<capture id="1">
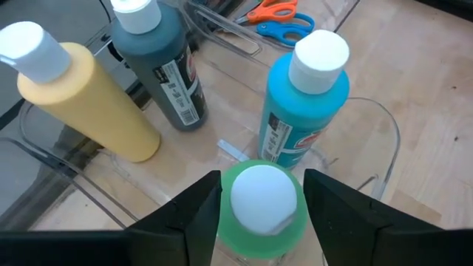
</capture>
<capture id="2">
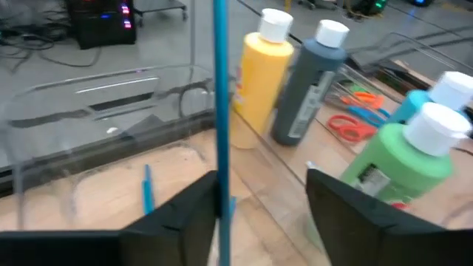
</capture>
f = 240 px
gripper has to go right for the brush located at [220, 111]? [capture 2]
no

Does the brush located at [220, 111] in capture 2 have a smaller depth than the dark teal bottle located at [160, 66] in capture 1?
yes

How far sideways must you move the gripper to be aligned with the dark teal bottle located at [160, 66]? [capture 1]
0.067 m to the left

